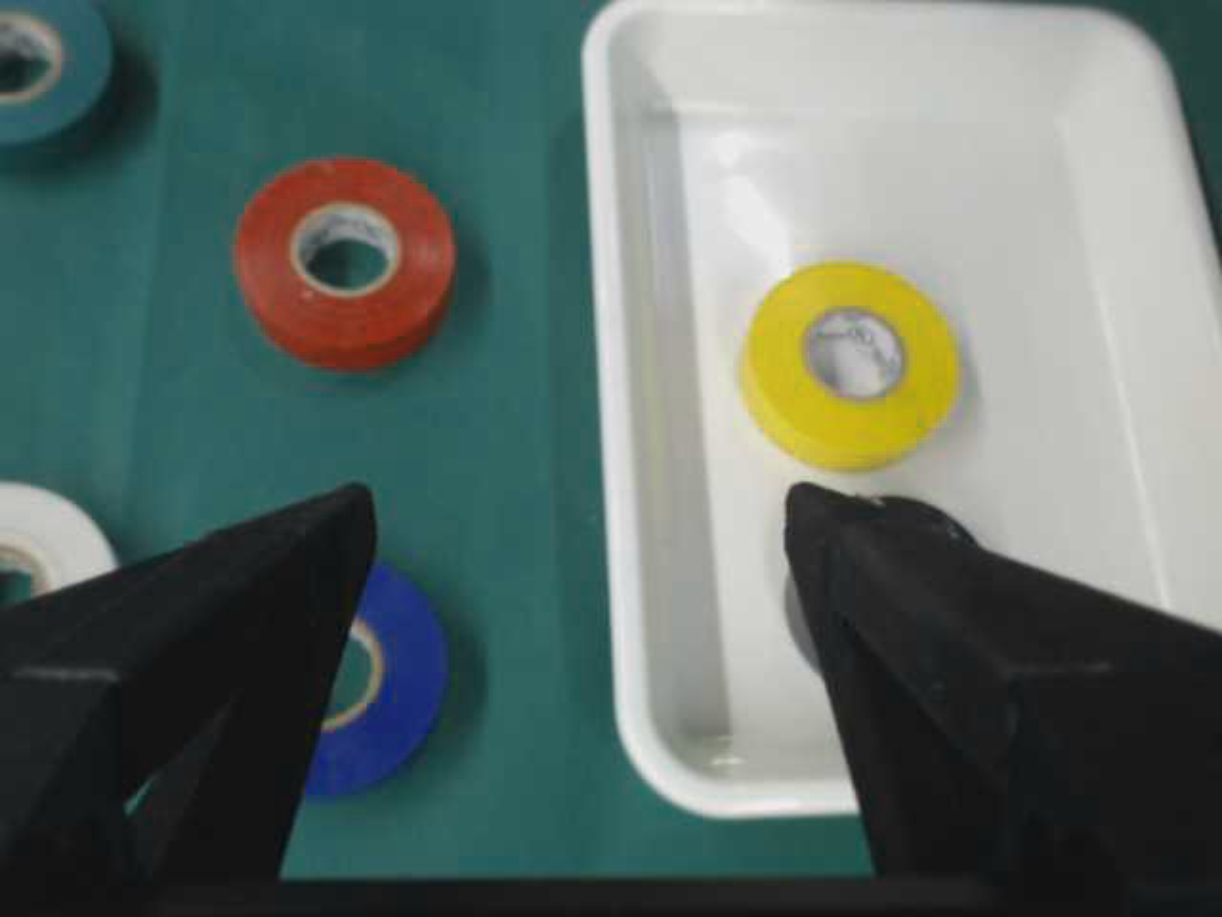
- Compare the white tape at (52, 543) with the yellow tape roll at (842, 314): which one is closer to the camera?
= white tape
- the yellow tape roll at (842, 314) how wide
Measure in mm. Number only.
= 72
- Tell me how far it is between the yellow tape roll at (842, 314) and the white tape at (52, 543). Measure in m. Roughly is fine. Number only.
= 0.27
